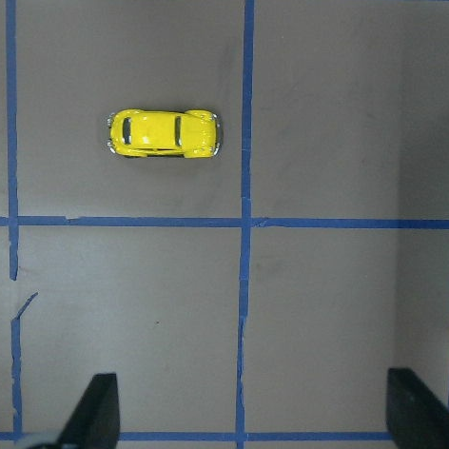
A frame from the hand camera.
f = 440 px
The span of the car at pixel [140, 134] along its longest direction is 11.0 centimeters.
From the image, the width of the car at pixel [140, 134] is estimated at 4.3 centimeters.
